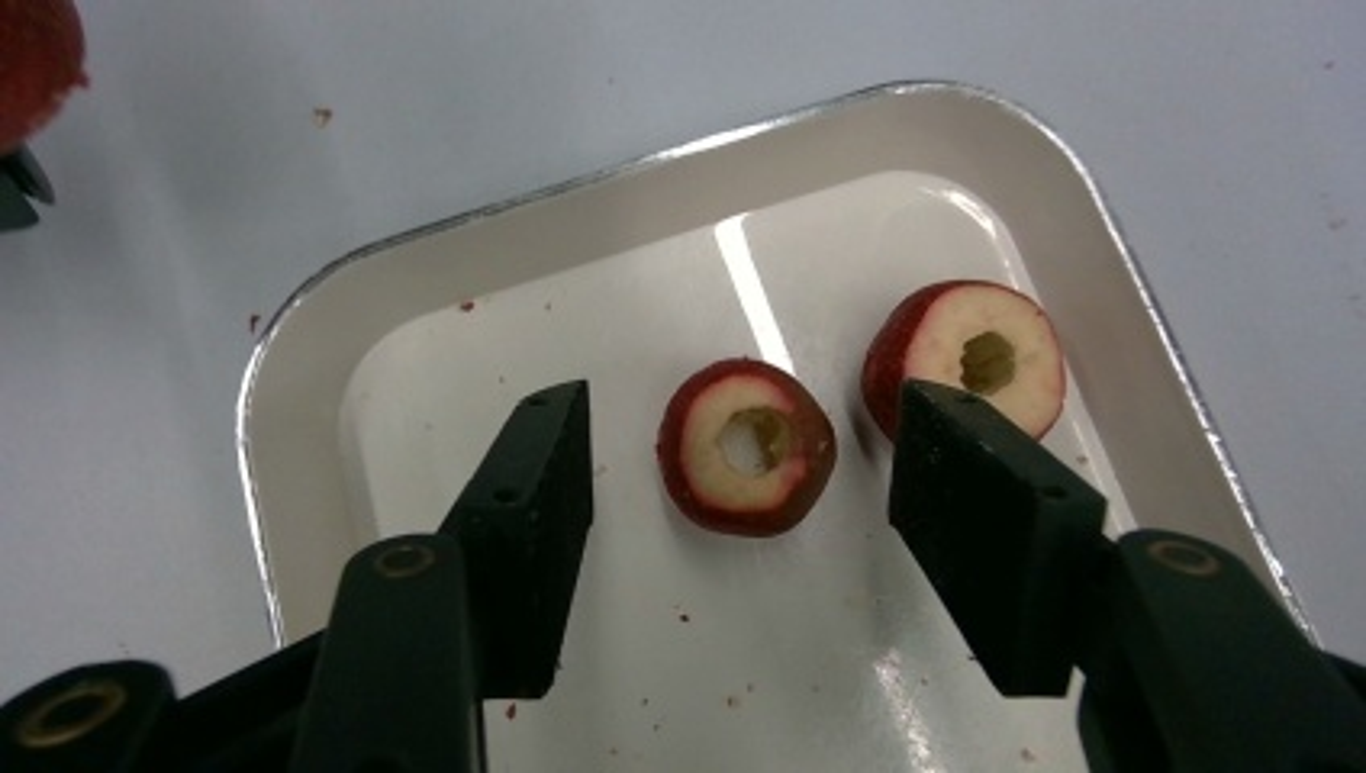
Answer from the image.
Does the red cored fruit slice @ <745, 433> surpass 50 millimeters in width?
No
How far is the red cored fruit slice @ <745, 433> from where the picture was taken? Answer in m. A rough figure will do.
Roughly 0.12 meters from the viewpoint.
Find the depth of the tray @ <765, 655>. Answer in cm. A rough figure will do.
It's roughly 12 centimeters from the lens.
